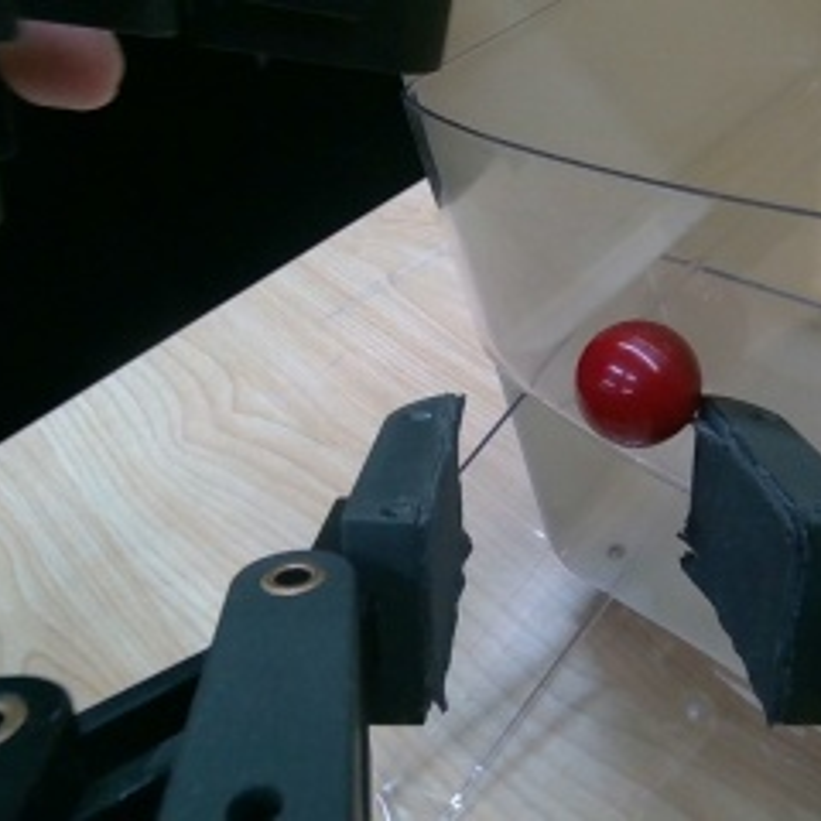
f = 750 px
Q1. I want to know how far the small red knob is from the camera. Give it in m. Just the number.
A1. 0.096

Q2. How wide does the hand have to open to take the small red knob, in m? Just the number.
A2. 0.016

